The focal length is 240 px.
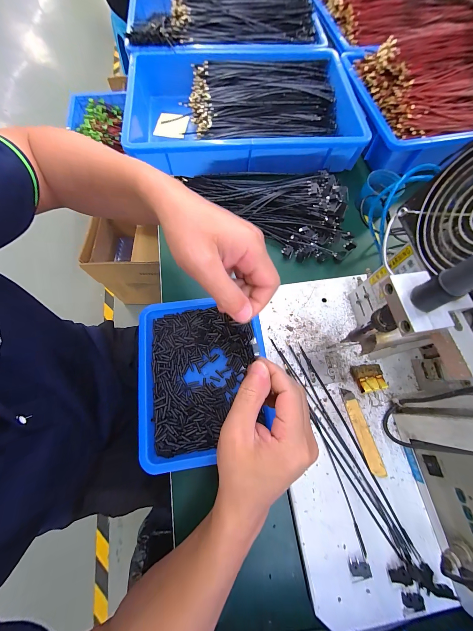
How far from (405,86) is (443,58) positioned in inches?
3.16

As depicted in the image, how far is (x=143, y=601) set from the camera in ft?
0.730

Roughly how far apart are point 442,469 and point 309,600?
0.666ft

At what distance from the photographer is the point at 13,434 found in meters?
0.216

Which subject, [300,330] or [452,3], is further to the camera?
[452,3]

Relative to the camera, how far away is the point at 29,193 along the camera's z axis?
0.828 feet

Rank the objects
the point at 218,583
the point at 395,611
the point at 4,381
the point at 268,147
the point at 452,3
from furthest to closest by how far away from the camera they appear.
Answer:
1. the point at 452,3
2. the point at 268,147
3. the point at 395,611
4. the point at 4,381
5. the point at 218,583

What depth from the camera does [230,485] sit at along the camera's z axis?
0.196 m

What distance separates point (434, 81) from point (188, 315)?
603 mm

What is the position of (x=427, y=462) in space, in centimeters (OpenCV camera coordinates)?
(22.0, 16.9, 27.2)

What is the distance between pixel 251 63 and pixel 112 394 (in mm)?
752

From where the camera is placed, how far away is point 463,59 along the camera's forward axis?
16.38 inches

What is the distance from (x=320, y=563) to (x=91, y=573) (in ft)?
1.316

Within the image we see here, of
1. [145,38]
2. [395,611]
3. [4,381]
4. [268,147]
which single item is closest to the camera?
[4,381]

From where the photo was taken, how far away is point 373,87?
1.530 ft

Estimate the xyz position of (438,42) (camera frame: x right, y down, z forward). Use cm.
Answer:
(36.6, -49.4, 42.3)

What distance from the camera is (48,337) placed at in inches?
11.44

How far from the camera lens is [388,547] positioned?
10.30 inches

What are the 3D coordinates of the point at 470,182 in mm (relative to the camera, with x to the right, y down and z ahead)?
(189, -107, 189)

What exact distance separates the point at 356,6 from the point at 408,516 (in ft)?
3.246

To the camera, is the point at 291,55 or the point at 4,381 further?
the point at 291,55

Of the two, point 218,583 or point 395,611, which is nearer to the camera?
point 218,583

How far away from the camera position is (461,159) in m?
0.193
